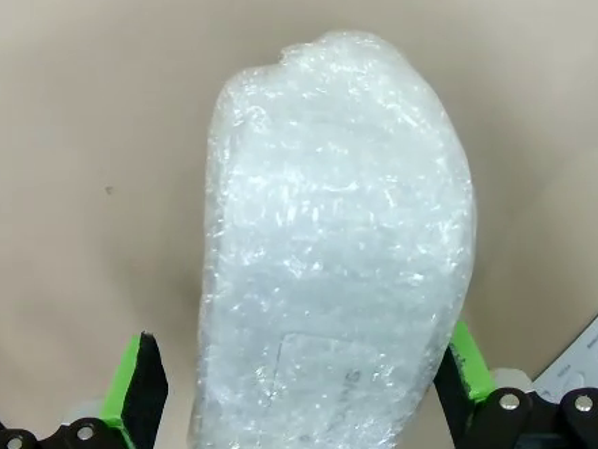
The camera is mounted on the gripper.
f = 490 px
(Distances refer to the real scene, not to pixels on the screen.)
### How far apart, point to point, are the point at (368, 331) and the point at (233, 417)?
In the real scene, the point at (368, 331) and the point at (233, 417) are separated by 40 mm, point to point.

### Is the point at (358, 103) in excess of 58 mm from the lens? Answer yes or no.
yes

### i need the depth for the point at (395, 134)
The camera depth at the point at (395, 134) is 95 mm.

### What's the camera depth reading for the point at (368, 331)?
The camera's distance to the point at (368, 331) comes out to 103 mm.

